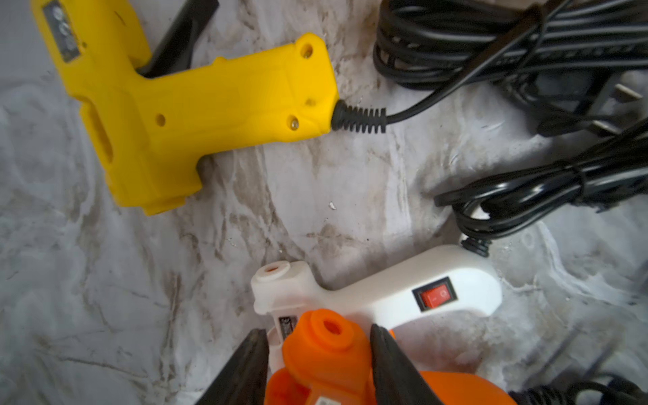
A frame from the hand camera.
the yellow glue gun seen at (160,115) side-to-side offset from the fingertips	Left: 0.067m
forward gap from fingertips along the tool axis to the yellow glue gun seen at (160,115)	0.040m
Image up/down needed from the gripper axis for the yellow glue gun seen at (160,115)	Up
